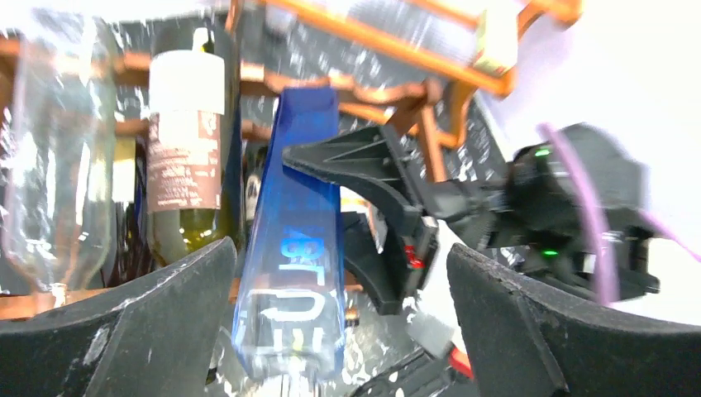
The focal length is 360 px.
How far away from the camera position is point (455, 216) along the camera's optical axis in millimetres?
259

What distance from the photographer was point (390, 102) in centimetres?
42.0

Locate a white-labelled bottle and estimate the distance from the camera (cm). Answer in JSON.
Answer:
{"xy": [186, 140], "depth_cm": 26.7}

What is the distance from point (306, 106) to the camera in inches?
12.42

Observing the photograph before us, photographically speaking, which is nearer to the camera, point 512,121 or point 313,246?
point 313,246

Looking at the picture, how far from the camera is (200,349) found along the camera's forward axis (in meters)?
0.114

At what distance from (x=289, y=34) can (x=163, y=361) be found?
2.320 feet

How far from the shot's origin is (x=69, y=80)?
263 mm

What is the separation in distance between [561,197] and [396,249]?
113 mm

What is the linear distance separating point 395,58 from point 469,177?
29.9 cm

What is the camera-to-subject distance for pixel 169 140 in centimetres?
26.8

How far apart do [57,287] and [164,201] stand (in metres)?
0.092

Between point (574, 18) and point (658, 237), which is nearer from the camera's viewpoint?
point (658, 237)

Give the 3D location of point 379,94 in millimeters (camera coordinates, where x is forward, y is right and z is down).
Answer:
(413, 40, -124)

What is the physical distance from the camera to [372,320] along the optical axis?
0.589m

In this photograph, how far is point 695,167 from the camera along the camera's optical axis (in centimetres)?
55.4

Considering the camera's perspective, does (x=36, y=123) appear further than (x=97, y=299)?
Yes

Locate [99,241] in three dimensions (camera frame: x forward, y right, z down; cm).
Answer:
(26.7, -18.5, 3.0)

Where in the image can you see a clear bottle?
(50, 165)
